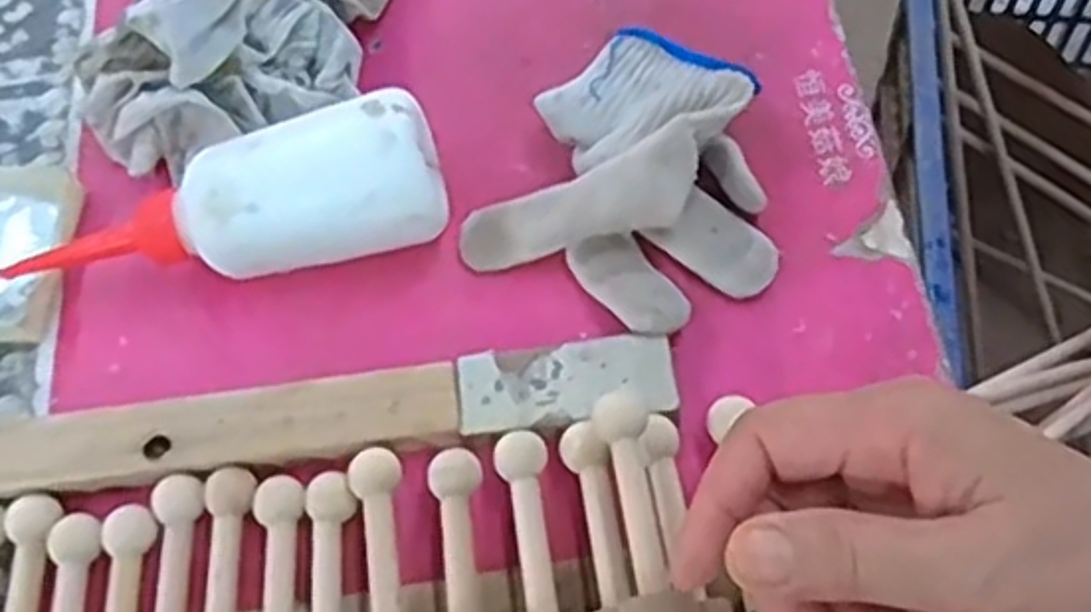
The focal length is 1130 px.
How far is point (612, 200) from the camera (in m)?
0.44
